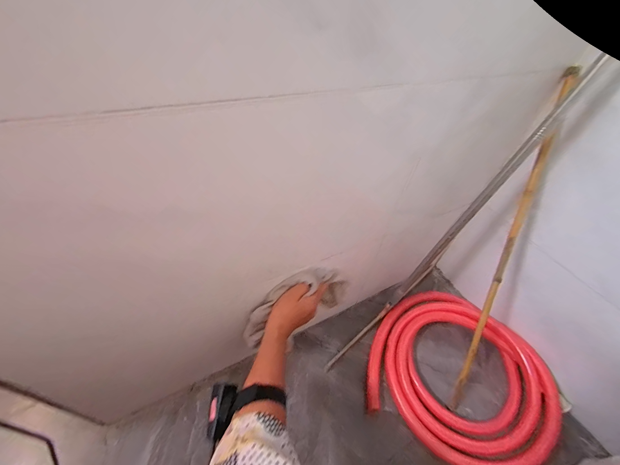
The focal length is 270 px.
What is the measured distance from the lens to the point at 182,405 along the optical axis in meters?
0.569

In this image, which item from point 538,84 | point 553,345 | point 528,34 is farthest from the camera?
point 553,345

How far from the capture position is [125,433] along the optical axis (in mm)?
532

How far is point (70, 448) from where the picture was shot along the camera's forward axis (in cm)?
50.6

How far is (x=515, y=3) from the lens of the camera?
327mm

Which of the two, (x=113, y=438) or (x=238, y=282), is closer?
(x=238, y=282)

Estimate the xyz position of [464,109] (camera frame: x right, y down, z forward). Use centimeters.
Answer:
(24.5, -19.4, 43.2)

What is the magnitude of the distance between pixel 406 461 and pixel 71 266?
0.696 m

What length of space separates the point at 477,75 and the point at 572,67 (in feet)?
0.789

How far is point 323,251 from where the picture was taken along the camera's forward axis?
494 millimetres

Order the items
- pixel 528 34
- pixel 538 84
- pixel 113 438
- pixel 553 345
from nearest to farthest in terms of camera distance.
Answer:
1. pixel 528 34
2. pixel 538 84
3. pixel 113 438
4. pixel 553 345

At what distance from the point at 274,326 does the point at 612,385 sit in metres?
0.691

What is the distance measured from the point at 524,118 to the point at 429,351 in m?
0.572

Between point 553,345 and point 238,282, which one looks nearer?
point 238,282

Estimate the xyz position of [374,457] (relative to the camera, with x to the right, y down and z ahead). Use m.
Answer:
(0.137, 0.477, 0.575)

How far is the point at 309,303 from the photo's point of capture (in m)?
0.484

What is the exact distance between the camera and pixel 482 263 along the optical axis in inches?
27.92

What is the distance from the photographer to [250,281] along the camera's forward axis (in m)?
0.446

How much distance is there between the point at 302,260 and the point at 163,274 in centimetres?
21.7

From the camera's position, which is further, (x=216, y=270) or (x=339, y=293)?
(x=339, y=293)

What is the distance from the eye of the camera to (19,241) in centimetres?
24.5

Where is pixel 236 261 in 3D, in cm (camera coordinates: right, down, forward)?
(-11.0, 4.4, 40.8)

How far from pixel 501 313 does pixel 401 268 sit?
267mm
